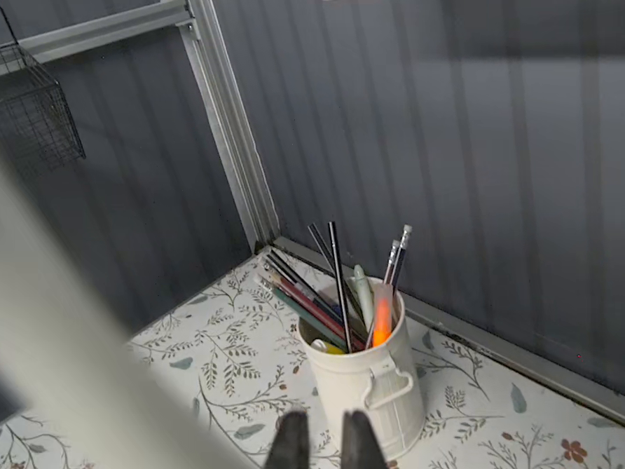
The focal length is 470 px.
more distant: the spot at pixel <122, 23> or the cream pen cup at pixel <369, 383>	The spot at pixel <122, 23>.
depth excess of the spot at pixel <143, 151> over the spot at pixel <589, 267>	0.311 metres.
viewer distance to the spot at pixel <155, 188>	0.724 metres.
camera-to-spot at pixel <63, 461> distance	0.532 metres.
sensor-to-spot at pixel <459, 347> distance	0.495 metres.
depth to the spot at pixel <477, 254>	0.487 metres.
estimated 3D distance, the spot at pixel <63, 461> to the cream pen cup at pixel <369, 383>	0.358 metres.
